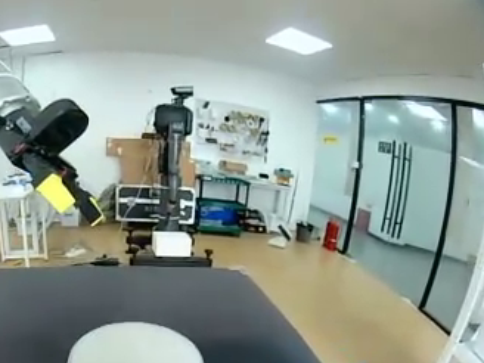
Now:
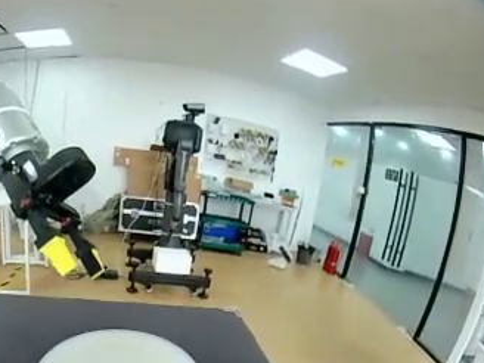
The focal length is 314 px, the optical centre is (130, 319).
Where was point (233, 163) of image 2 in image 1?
[226, 146]
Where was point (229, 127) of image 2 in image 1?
[219, 111]
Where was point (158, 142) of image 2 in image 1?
[149, 128]
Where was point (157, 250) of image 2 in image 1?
[156, 234]
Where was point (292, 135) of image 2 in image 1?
[283, 114]
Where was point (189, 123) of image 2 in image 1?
[179, 106]
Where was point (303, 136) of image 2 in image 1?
[293, 115]
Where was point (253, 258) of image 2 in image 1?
[252, 239]
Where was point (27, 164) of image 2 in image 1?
[20, 120]
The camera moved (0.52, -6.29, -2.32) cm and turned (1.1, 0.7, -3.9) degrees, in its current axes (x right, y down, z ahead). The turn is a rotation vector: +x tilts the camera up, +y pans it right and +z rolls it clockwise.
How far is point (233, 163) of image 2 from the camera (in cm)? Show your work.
Same point in image 1: (226, 146)
Lens distortion: too large to triangulate
Depth ≈ 377.8 cm
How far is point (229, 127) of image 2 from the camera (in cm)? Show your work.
Same point in image 1: (219, 111)
Lens distortion: too large to triangulate
Depth ≈ 352.5 cm
